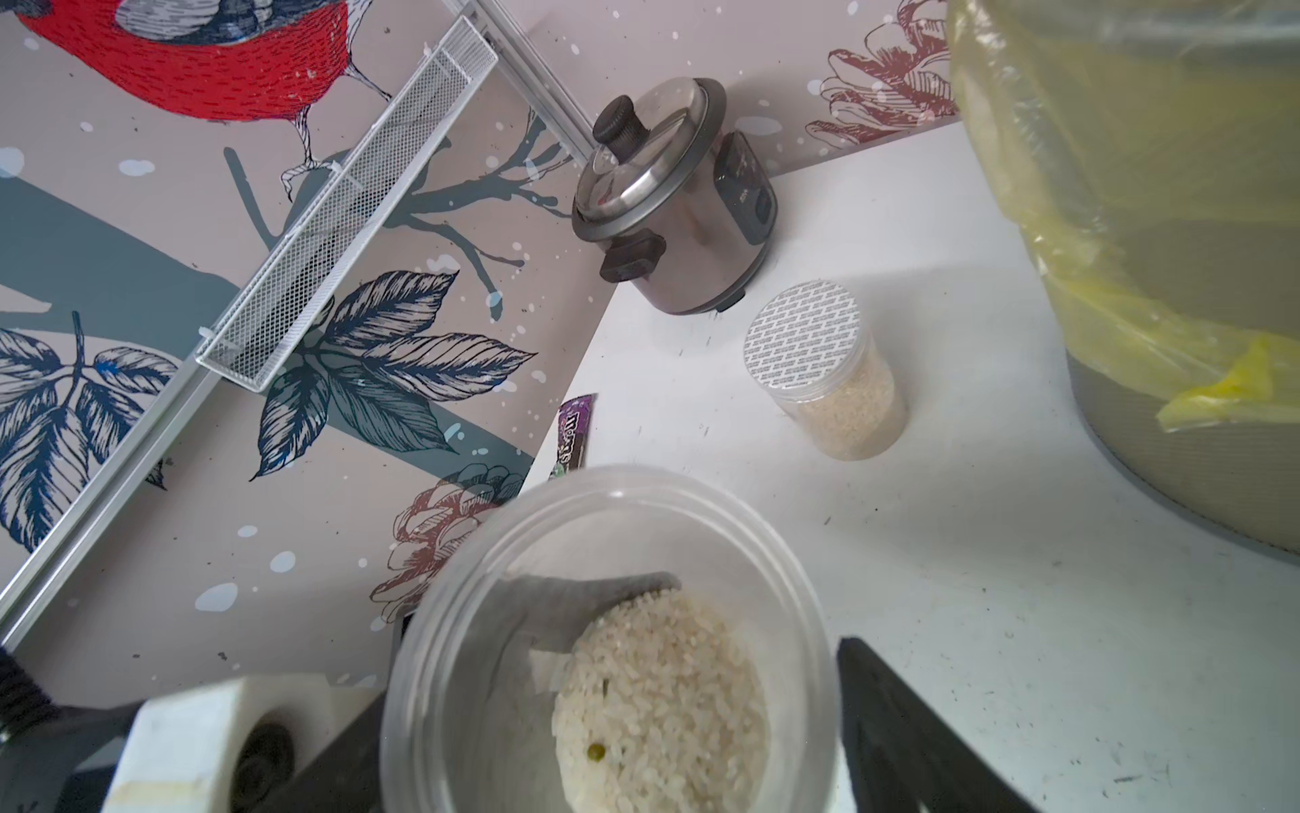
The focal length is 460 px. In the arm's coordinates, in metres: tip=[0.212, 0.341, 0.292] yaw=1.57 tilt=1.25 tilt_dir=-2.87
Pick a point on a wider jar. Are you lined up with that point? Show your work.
Wider jar: pixel (822, 373)
Spot straight below the gripper: (948, 758)
Error right in the image ≈ 0.019 m, ignoring height (the point only appears left of the landing spot because of the viewpoint)
Error up in the image ≈ 0.179 m
Image right, in the arm's axes = (cos(yaw), sin(yaw)) = (cos(1.57), sin(1.57)) = (0.001, 1.000)
Image up, in the arm's axes = (-sin(yaw), cos(yaw)) = (-1.000, 0.001)
Move = error right * image right + error up * image up = 0.019 * (0.001, 1.000) + 0.179 * (-1.000, 0.001) = (-0.179, 0.019) m
Target = tip + move = (0.212, 0.341) + (-0.179, 0.019) = (0.033, 0.360) m
Length of the move = sqrt((-0.179)^2 + 0.019^2) = 0.180 m
Lined up (within 0.02 m)? 0.180 >= 0.02, so no
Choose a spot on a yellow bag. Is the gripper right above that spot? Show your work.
Yellow bag: pixel (1160, 246)
Spot straight below the gripper: (948, 758)
Error right in the image ≈ 0.136 m
Error up in the image ≈ 0.097 m
Image right, in the arm's axes = (cos(yaw), sin(yaw)) = (cos(1.57), sin(1.57)) = (0.001, 1.000)
Image up, in the arm's axes = (-sin(yaw), cos(yaw)) = (-1.000, 0.001)
Move = error right * image right + error up * image up = 0.136 * (0.001, 1.000) + 0.097 * (-1.000, 0.001) = (-0.097, 0.136) m
Target = tip + move = (0.212, 0.341) + (-0.097, 0.136) = (0.115, 0.477) m
Length of the move = sqrt((-0.097)^2 + 0.136^2) = 0.167 m
Lined up (within 0.02 m)? 0.167 >= 0.02, so no
